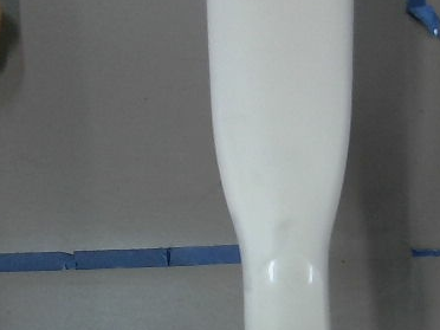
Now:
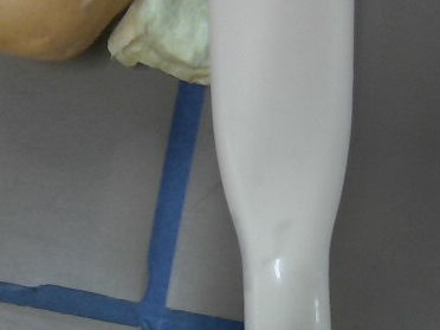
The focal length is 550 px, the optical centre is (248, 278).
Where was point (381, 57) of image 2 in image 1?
[88, 34]
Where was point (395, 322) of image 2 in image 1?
[153, 226]
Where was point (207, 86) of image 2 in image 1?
out of view
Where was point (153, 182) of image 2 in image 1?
out of view
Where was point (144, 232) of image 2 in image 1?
out of view
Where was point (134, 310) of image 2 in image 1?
out of view
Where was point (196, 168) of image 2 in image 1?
out of view
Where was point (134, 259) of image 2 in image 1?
out of view
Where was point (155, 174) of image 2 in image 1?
out of view
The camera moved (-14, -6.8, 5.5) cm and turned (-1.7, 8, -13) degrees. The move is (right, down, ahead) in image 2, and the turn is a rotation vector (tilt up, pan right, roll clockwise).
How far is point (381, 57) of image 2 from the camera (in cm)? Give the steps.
In image 1: (88, 34)
Lens distortion: small
With the camera's turn undone = (88, 34) rotated by (1.7, -8, 13) degrees = (64, -38)
Shift in x = 64 − 381 = -317 px
Pixels from centre = 64 − 248 = -184 px
Depth = (focal length × move right − pixels from centre × move ahead) / shift = (550 × (-14) − (-184) × 5.5) / (-317) = (-7700 − (-1012)) / (-317) = -6688 / (-317) = 21.1 cm
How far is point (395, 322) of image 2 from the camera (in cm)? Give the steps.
In image 1: (153, 226)
Lens distortion: small
With the camera's turn undone = (153, 226) rotated by (1.7, -8, 13) degrees = (88, 178)
Shift in x = 88 − 395 = -307 px
Pixels from centre = 88 − 248 = -160 px
Depth = (focal length × move right − pixels from centre × move ahead) / shift = (550 × (-14) − (-160) × 5.5) / (-307) = (-7700 − (-880)) / (-307) = -6820 / (-307) = 22.2 cm
